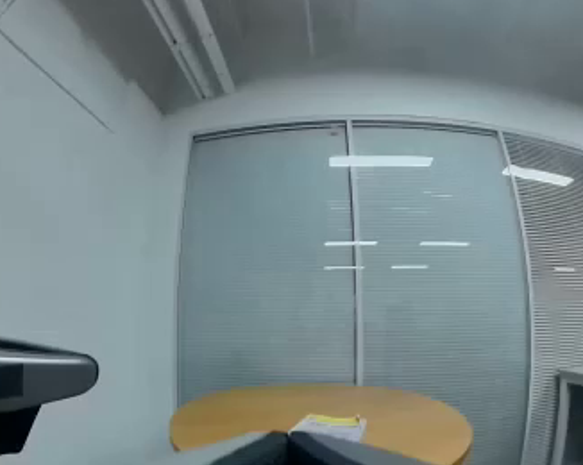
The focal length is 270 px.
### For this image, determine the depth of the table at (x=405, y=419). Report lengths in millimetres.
679

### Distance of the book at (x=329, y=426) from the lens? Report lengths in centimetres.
61.5

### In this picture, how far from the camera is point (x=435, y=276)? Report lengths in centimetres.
143.4

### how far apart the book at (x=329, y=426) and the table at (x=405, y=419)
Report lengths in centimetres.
27.1

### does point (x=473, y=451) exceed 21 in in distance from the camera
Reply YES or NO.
YES

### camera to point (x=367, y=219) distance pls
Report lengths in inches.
62.5

